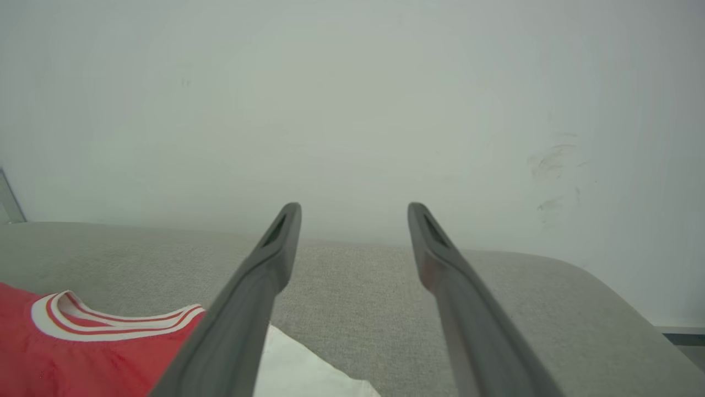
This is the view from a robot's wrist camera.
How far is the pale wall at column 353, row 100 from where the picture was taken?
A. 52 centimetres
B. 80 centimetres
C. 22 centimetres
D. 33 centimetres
A. 52 centimetres
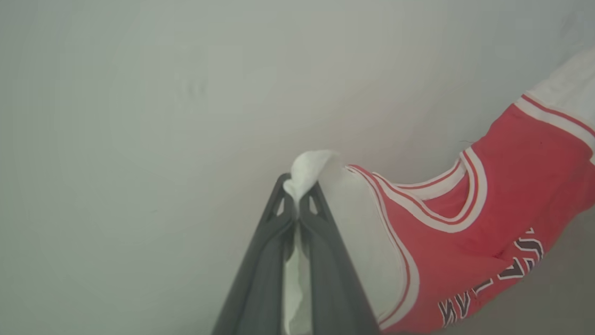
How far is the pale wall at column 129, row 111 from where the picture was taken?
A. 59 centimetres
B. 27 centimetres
B. 27 centimetres
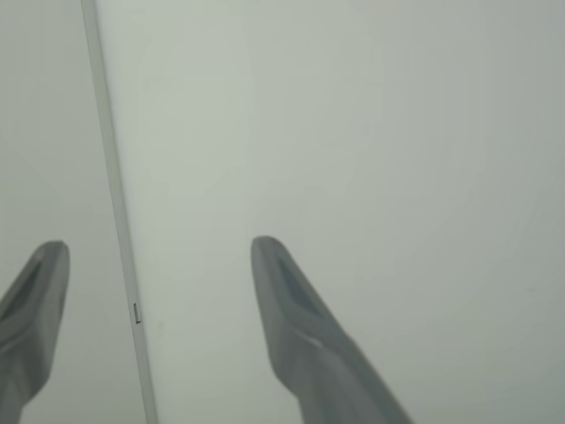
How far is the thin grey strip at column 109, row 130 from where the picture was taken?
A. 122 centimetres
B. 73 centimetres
B. 73 centimetres
